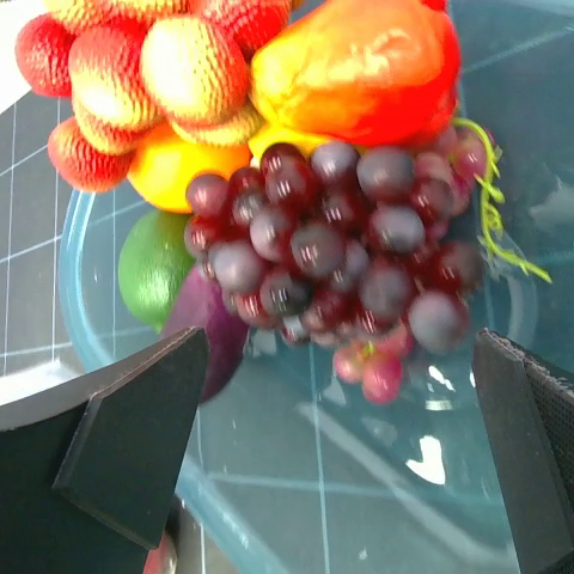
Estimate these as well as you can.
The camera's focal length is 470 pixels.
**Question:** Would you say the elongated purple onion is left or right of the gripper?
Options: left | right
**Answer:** left

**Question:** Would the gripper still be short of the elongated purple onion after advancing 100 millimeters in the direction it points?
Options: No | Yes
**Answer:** No

